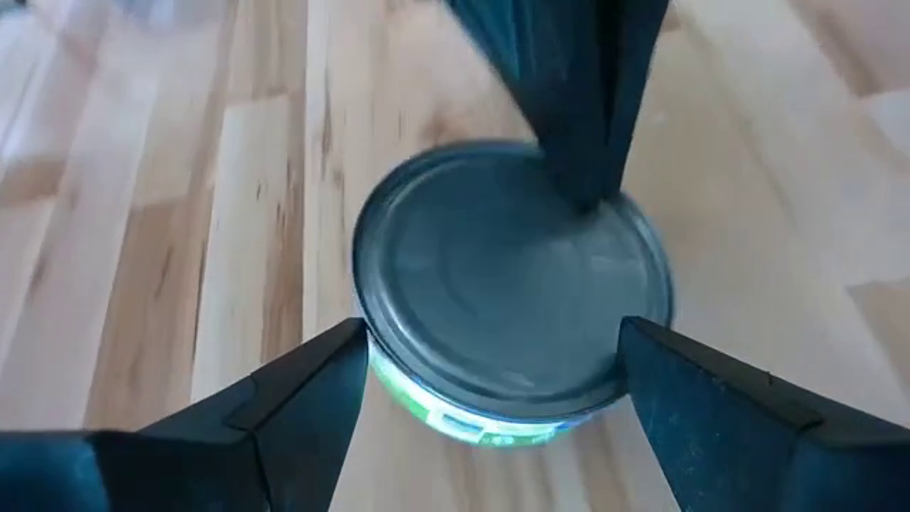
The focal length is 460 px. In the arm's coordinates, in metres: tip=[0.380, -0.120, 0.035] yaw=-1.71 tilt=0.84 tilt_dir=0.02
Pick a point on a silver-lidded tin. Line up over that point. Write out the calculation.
Silver-lidded tin: pixel (501, 279)
Where the gripper would land: (501, 343)
Offset right in the picture ≈ 0.001 m
Offset up in the picture ≈ 0.016 m
Picture right, in the arm's axes = (cos(yaw), sin(yaw)) = (cos(-1.71), sin(-1.71)) = (-0.139, -0.990)
Picture up, in the arm's axes = (-sin(yaw), cos(yaw)) = (0.990, -0.139)
Move = offset right × picture right + offset up × picture up = 0.001 × (-0.139, -0.990) + 0.016 × (0.990, -0.139) = (0.016, -0.003) m
Goal = tip + move = (0.380, -0.120) + (0.016, -0.003) = (0.396, -0.123) m
Length of the move = √(0.016² + (-0.003)²) = 0.016 m
Lined up before moving (within 0.02 m)? 0.016 < 0.02, so yes
